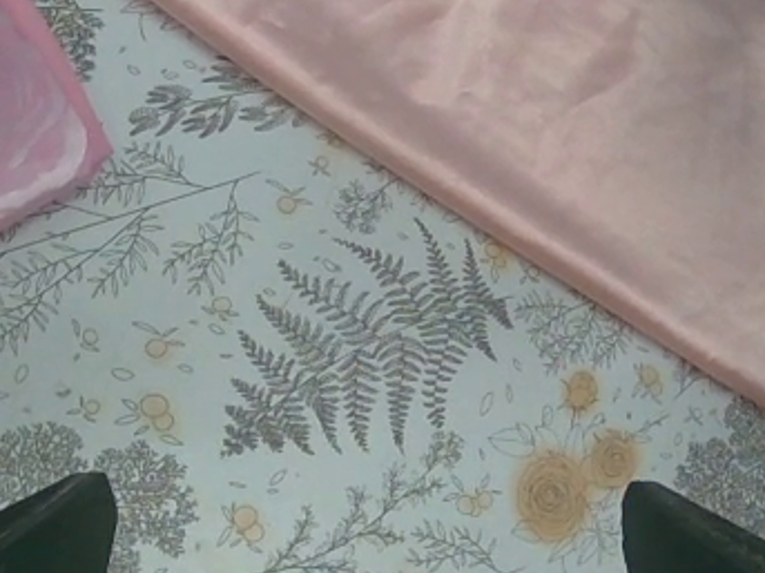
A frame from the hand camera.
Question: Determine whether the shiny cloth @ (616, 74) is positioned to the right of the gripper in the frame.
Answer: Yes

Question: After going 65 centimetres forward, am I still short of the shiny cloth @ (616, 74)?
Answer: No

